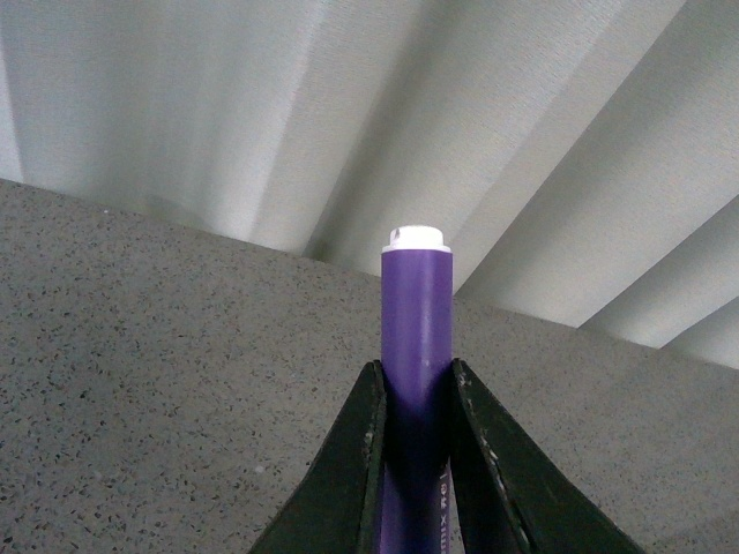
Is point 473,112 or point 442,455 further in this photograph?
point 473,112

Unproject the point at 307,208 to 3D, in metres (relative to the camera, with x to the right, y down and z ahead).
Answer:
(-0.048, -0.059, 0.358)

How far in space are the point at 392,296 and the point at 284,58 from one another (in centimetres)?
22.9

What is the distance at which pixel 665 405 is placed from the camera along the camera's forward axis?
0.459 meters

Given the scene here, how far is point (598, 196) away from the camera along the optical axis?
1.283 feet

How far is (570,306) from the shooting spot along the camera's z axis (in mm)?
471

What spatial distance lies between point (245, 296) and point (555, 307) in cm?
31.7

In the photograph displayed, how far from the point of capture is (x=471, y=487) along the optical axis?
0.076 m

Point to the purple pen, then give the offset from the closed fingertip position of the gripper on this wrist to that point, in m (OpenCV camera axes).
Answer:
(417, 312), offset (0.001, -0.016, -0.010)

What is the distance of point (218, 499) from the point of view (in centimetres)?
21.9

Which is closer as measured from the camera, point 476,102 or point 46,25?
point 46,25

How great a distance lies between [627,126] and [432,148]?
15.4 centimetres

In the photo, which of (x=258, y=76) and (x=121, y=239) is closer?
(x=258, y=76)

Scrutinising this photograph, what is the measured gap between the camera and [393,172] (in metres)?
0.372

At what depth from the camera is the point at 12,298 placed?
246 millimetres

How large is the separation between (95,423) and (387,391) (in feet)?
0.627

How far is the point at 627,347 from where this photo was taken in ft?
1.678

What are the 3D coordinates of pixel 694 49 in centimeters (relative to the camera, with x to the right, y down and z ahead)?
(22.3, -16.1, 31.4)
